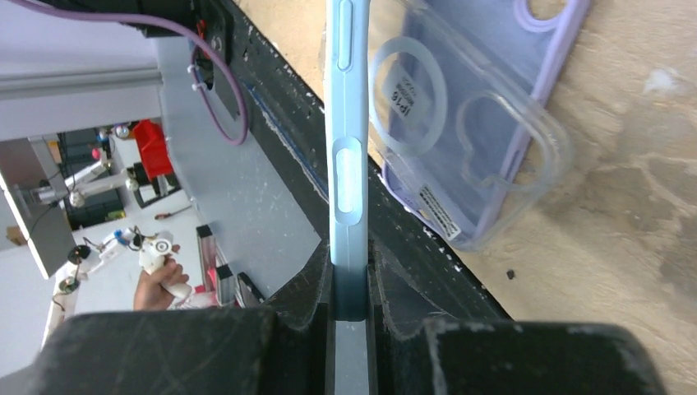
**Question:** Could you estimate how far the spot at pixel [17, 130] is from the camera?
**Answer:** Its depth is about 75.4cm.

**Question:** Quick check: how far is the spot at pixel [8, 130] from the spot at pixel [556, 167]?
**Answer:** Close to 101.3cm.

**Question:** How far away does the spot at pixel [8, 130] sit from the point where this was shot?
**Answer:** Around 73.9cm.

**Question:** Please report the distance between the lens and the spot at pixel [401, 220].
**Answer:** Depth: 23.6cm.

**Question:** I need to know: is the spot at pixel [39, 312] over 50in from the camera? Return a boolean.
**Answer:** true

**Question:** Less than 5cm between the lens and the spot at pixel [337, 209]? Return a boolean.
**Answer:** false

